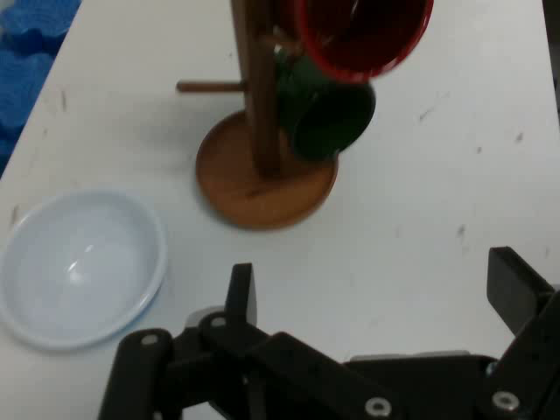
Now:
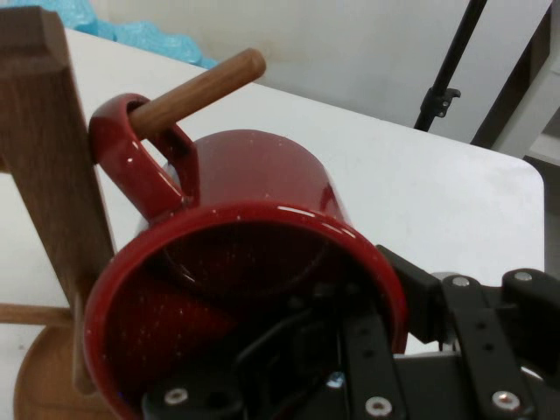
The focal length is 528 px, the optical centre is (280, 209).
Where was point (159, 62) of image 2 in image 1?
out of view
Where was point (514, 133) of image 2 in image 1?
out of view
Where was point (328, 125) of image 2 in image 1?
out of view
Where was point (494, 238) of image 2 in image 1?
[505, 28]
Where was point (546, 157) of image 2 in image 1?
out of view
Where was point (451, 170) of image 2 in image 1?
out of view
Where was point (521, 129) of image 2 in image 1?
out of view
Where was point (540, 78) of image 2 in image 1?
out of view
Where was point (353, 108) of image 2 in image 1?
out of view
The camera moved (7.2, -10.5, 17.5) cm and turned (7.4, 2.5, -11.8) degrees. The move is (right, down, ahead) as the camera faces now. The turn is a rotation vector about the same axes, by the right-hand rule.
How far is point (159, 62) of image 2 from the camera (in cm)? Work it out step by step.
In image 1: out of view, so can't triangulate
Depth ≈ 61.3 cm
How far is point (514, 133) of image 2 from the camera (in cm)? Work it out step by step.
In image 1: out of view, so can't triangulate
Depth ≈ 102.9 cm
